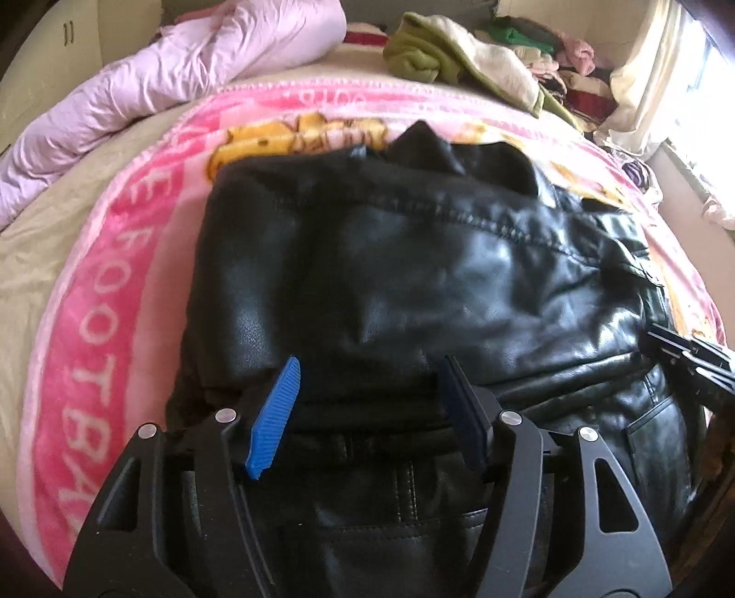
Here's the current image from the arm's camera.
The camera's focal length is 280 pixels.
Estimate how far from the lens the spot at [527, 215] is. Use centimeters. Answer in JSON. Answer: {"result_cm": 17.5}
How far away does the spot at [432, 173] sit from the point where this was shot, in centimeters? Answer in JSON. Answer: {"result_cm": 17.8}
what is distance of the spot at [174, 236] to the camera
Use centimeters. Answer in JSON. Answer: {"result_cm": 17.7}
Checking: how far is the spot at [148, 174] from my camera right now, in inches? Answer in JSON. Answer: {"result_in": 8.4}
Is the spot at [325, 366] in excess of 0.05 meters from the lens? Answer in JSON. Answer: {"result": true}
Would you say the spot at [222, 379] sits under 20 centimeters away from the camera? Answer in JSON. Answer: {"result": true}
